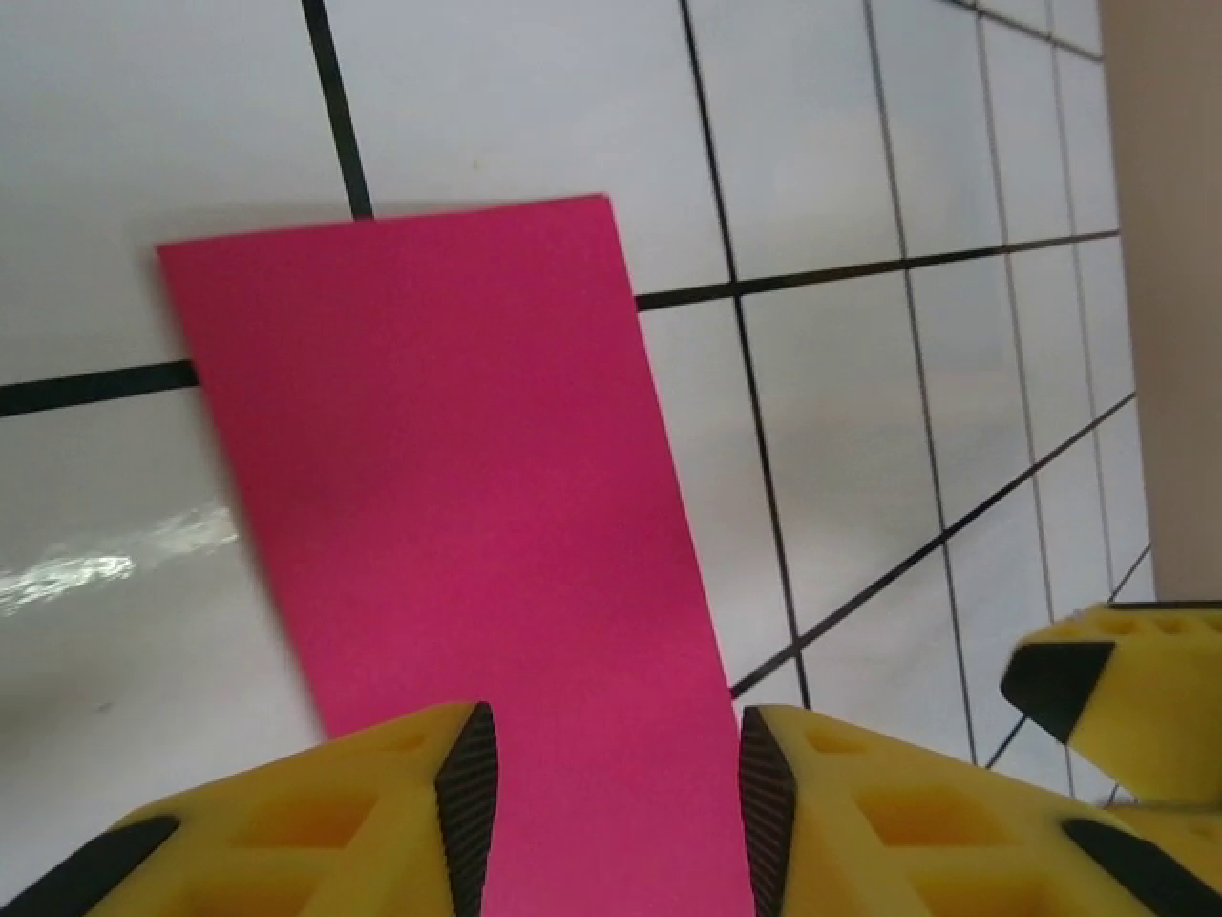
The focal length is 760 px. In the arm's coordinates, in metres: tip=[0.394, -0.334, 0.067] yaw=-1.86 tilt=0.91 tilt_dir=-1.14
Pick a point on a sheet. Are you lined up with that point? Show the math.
Sheet: at (459, 554)
Spot straight below the gripper: (407, 678)
Error right in the picture ≈ 0.009 m
Error up in the picture ≈ 0.022 m
Picture right, in the arm's axes = (cos(yaw), sin(yaw)) = (cos(-1.86), sin(-1.86)) = (-0.285, -0.958)
Picture up, in the arm's axes = (-sin(yaw), cos(yaw)) = (0.958, -0.285)
Move = error right * picture right + error up * picture up = 0.009 * (-0.285, -0.958) + 0.022 * (0.958, -0.285) = (0.019, -0.015) m
Goal = tip + move = (0.394, -0.334) + (0.019, -0.015) = (0.413, -0.349) m
Distance to move = sqrt(0.019^2 + (-0.015)^2) = 0.024 m
Lined up (within 0.02 m)? 0.024 >= 0.02, so no
